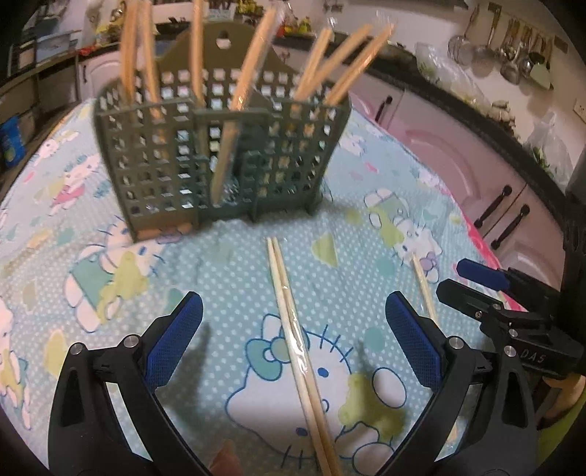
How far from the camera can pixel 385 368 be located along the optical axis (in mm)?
132

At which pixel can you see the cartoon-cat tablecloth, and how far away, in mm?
[110, 285], 121 mm

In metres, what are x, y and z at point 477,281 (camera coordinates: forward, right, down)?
(0.159, 0.178, 0.046)

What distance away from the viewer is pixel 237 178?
0.558ft

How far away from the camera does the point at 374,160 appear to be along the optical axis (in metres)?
0.347

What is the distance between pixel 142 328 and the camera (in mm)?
112

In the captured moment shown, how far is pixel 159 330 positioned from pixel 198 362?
55 millimetres

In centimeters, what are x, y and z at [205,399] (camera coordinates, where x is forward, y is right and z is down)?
(9.7, -5.0, 9.5)

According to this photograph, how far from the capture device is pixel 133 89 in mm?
114

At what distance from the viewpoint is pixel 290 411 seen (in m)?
0.103

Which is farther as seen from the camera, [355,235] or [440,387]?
[355,235]

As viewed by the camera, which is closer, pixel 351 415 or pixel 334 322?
pixel 351 415

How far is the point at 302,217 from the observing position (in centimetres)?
21.2

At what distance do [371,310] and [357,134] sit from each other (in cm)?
36.9

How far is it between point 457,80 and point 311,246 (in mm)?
579

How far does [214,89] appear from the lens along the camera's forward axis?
160 millimetres

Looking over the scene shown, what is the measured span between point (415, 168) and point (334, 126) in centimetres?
30.2

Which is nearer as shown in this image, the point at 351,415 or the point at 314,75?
the point at 351,415

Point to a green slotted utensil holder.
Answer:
[220,153]
